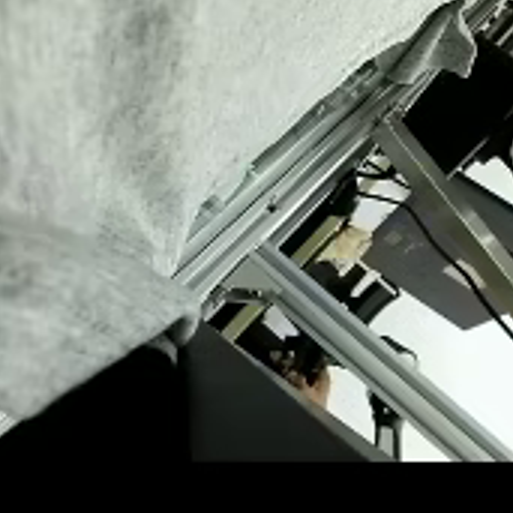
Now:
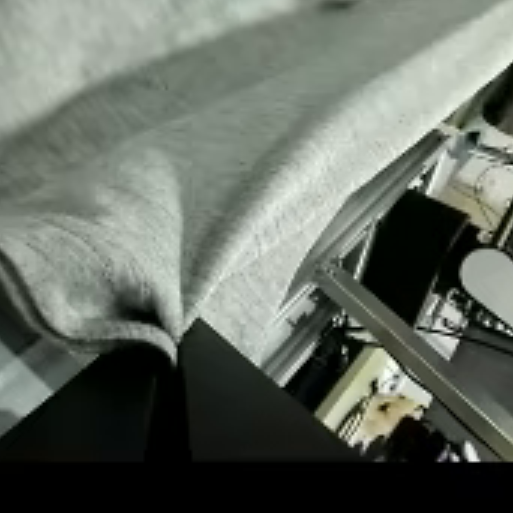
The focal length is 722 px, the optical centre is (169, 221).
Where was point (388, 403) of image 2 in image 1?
[349, 230]
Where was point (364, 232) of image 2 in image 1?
[425, 78]
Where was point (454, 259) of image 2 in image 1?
[512, 124]
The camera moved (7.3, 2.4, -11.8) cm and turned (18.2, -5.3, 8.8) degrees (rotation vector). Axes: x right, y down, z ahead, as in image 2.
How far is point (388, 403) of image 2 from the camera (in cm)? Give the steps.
Match in image 1: (349, 230)
Lens distortion: small
Without the rotation = (349, 230) rotated by (-18.2, 5.3, -8.8) degrees = (451, 435)
Disparity in x = 451 - 388 = 63 px
Pixels from centre = 451 - 169 = 282 px
Depth = (focal length * move right - pixels from centre * move ahead) / disparity = (722 * 7.3 - 282 * (-11.8)) / 63 = (5270.6 - (-3327.6)) / 63 = 8598.2 / 63 = 136.5 cm
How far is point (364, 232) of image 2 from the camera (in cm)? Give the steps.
Match in image 1: (425, 78)
Lens distortion: small
Without the rotation = (425, 78) rotated by (-18.2, 5.3, -8.8) degrees = (489, 264)
Disparity in x = 489 - 364 = 125 px
Pixels from centre = 489 - 169 = 320 px
Depth = (focal length * move right - pixels from centre * move ahead) / disparity = (722 * 7.3 - 320 * (-11.8)) / 125 = (5270.6 - (-3776)) / 125 = 9046.6 / 125 = 72.4 cm
